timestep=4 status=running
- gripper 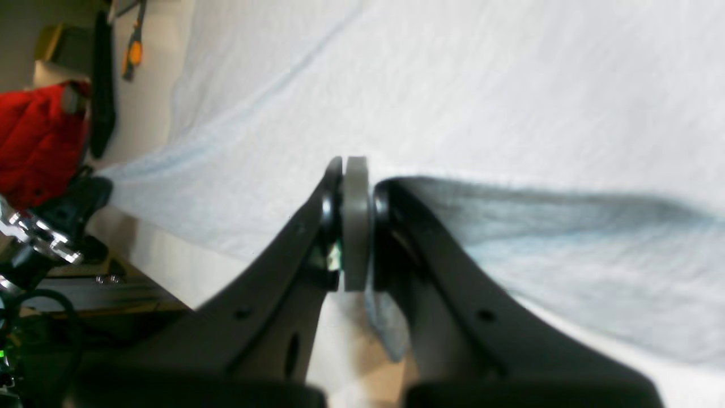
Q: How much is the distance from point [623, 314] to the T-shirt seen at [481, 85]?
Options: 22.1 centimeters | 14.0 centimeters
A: 14.0 centimeters
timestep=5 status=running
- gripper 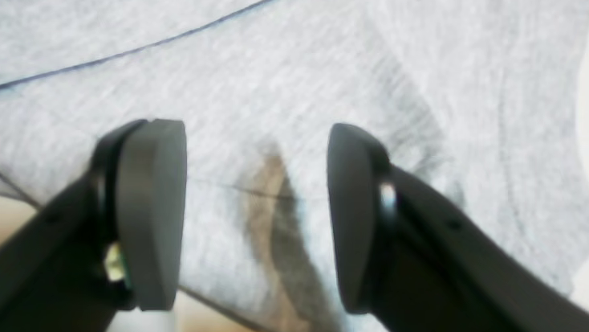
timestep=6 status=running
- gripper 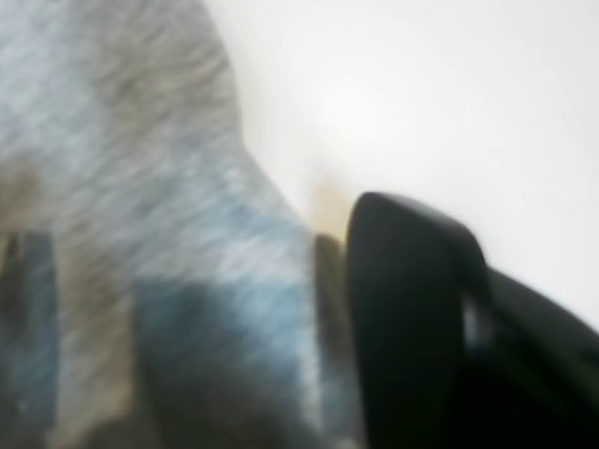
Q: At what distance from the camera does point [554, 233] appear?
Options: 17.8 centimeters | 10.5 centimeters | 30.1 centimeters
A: 17.8 centimeters
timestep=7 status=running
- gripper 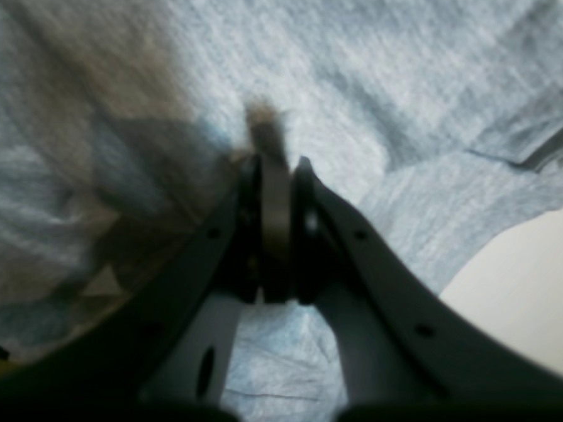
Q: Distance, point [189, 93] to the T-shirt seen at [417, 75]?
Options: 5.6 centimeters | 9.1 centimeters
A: 9.1 centimeters
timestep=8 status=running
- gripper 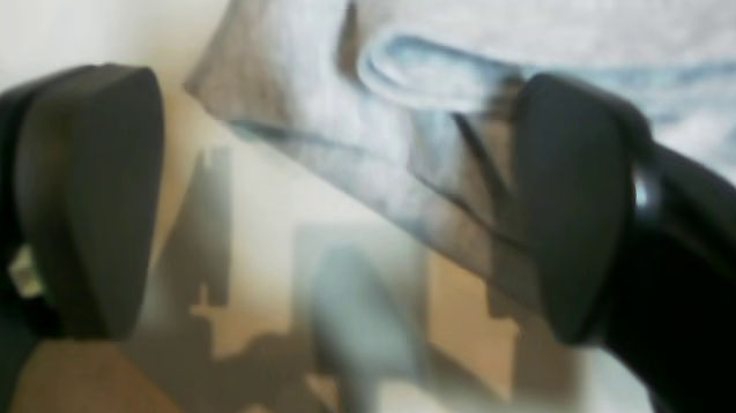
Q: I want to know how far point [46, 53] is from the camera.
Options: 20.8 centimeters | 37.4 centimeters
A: 20.8 centimeters
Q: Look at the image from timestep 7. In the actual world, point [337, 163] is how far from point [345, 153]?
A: 0.5 centimeters
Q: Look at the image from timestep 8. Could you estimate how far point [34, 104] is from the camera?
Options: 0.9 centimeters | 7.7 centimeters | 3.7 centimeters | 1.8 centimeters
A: 7.7 centimeters
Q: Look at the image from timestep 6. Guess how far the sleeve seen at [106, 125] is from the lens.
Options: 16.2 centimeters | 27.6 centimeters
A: 16.2 centimeters
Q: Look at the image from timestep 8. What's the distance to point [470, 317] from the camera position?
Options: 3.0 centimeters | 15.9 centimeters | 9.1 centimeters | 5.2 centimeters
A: 15.9 centimeters
